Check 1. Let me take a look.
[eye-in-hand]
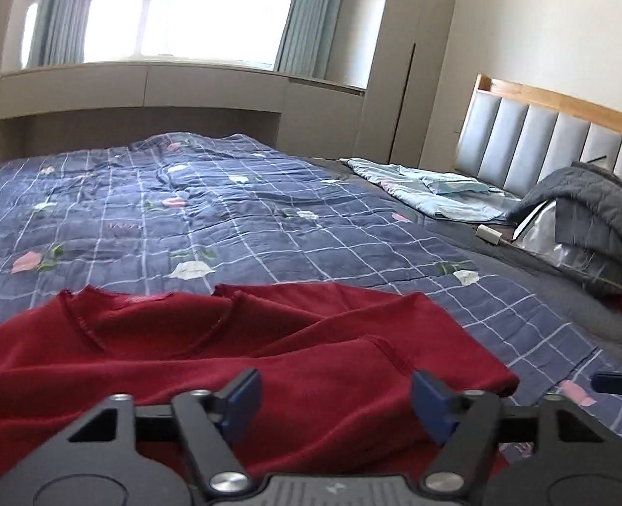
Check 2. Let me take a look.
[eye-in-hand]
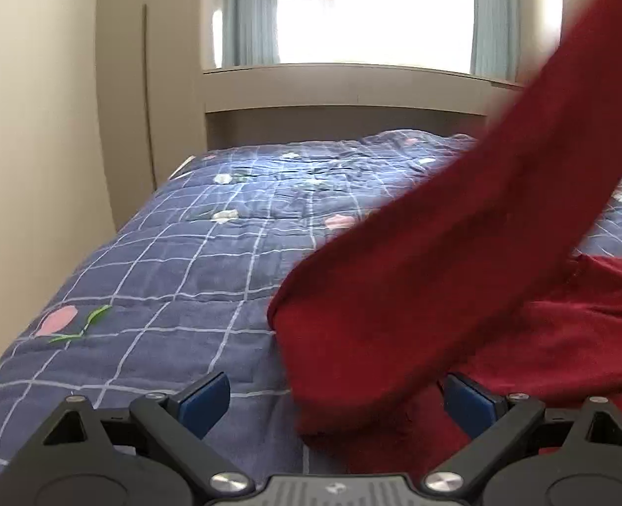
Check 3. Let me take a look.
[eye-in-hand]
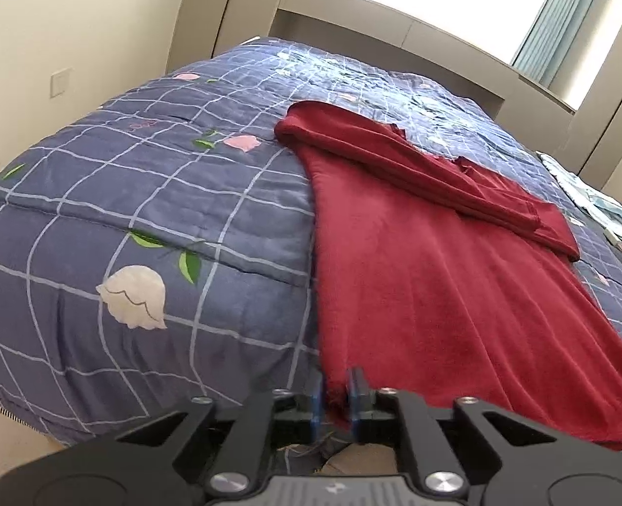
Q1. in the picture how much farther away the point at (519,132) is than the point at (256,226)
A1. 157.5 cm

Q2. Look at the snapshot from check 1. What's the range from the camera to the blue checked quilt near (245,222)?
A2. 50.7 cm

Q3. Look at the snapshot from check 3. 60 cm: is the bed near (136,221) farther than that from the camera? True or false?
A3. False

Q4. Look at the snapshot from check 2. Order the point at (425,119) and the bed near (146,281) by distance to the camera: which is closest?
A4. The bed near (146,281)

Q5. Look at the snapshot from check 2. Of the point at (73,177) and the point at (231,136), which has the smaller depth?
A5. The point at (73,177)

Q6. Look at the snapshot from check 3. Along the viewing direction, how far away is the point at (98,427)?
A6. 22.2 cm

